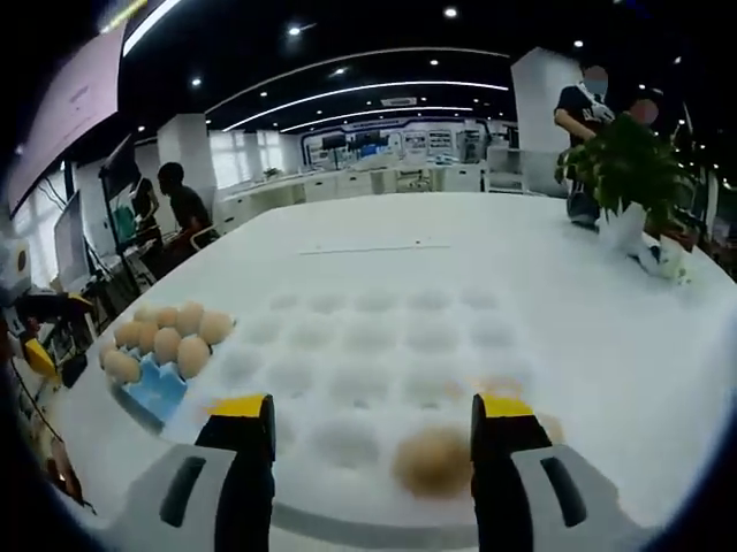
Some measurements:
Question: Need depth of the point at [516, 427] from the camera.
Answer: 0.07 m

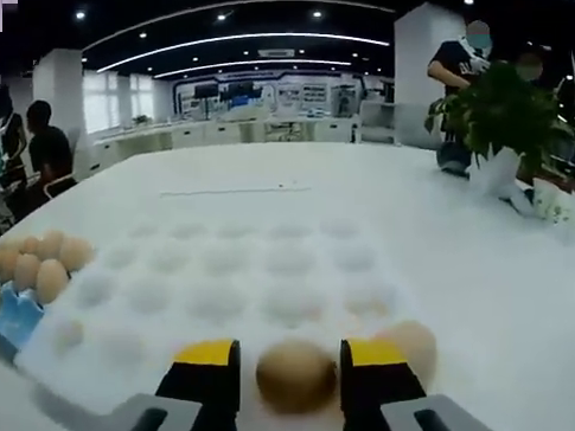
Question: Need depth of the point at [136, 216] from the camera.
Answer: 0.36 m

